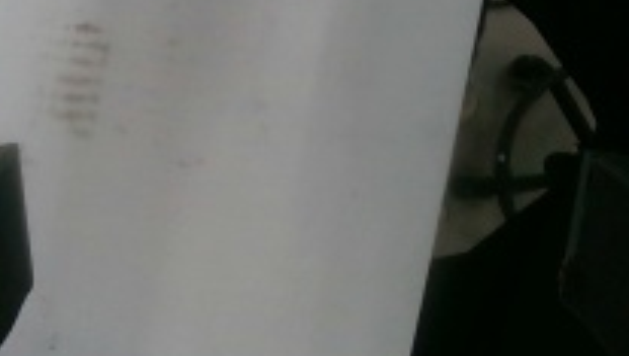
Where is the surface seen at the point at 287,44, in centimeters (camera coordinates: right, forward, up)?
(-1.8, 41.3, 8.4)

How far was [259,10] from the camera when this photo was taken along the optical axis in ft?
1.346

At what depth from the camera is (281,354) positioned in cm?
42.6

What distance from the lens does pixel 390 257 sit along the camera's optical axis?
42.9 cm

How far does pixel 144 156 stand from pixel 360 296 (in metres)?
0.162

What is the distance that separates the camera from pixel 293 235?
0.421m

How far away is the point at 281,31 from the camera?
16.24 inches

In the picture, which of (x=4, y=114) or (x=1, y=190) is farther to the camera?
(x=4, y=114)

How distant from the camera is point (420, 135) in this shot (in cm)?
42.6

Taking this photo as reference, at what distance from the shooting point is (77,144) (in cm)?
40.4

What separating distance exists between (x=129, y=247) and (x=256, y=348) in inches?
4.04

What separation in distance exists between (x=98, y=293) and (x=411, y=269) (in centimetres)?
19.9

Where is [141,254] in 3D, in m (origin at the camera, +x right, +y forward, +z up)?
(-0.110, 0.413, -0.048)

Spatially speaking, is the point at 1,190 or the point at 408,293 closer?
the point at 1,190

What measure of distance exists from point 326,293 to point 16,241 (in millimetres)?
344

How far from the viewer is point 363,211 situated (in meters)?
0.425

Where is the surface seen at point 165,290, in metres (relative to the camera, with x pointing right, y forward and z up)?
(-0.095, 0.416, -0.071)

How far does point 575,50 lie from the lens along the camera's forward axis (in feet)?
1.878

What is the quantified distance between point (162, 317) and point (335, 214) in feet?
0.419

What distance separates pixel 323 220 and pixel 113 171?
0.136 metres
